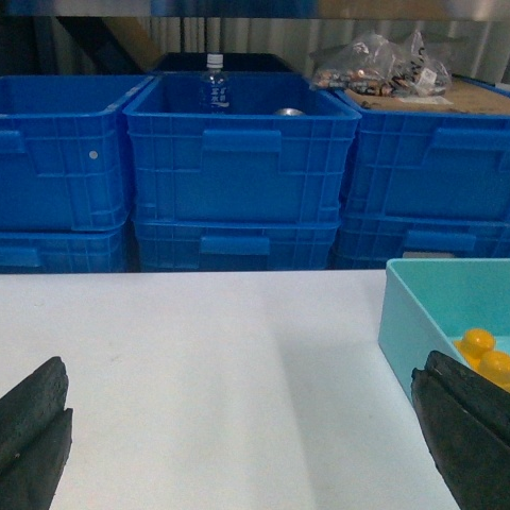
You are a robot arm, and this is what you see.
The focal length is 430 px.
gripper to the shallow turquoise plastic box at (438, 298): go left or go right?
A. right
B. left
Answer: A. right
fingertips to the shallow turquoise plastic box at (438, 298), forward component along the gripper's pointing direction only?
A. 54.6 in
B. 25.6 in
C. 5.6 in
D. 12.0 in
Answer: D. 12.0 in
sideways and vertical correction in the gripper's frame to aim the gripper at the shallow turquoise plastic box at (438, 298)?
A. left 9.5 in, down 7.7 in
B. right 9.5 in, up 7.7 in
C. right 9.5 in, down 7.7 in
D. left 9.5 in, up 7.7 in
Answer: C. right 9.5 in, down 7.7 in
